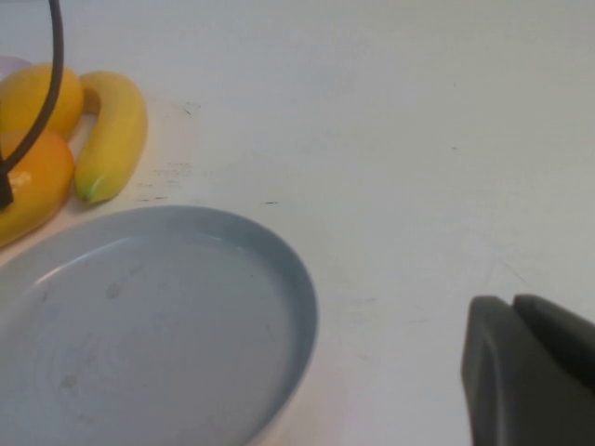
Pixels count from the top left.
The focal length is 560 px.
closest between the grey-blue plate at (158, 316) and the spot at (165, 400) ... The spot at (165, 400)
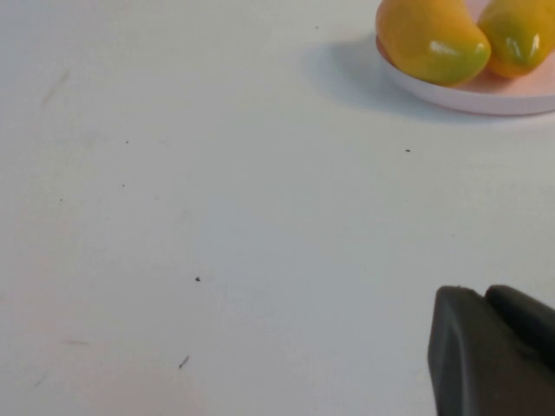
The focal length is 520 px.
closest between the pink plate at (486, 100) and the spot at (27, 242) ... The spot at (27, 242)
